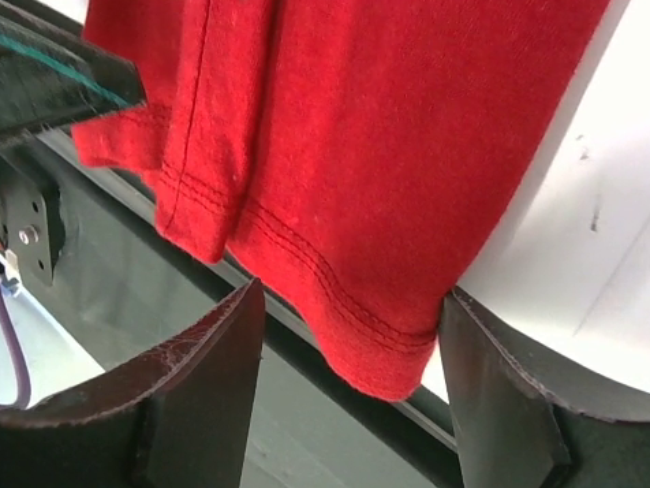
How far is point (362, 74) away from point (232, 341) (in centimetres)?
7.2

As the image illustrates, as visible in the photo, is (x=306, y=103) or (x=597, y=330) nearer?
(x=597, y=330)

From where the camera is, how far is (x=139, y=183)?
0.237m

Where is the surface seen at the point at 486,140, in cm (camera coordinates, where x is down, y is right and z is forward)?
(-2.4, 3.7, 11.9)

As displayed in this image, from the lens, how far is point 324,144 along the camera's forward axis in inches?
5.92

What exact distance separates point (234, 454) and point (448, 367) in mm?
54

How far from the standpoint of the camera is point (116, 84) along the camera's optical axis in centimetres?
16.1

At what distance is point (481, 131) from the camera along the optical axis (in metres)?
0.118

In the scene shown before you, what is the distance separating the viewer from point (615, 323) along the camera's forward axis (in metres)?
0.122

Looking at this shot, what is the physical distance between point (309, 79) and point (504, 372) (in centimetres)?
9.8

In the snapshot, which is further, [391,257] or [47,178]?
[47,178]

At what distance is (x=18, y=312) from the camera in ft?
1.275

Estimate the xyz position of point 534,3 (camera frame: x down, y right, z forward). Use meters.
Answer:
(-0.048, 0.042, 0.103)

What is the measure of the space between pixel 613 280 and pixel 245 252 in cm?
11.6

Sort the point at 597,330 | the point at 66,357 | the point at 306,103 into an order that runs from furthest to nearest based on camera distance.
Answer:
the point at 66,357, the point at 306,103, the point at 597,330

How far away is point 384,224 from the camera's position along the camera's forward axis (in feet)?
0.460

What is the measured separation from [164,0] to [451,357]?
0.143 metres

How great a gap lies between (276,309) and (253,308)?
0.074m

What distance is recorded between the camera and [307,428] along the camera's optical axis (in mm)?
217

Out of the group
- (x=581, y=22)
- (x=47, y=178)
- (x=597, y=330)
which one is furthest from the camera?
(x=47, y=178)

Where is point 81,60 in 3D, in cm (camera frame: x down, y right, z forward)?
(-5.2, -7.0, 15.4)

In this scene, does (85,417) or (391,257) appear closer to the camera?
(85,417)

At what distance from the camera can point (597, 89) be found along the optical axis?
10.6 cm
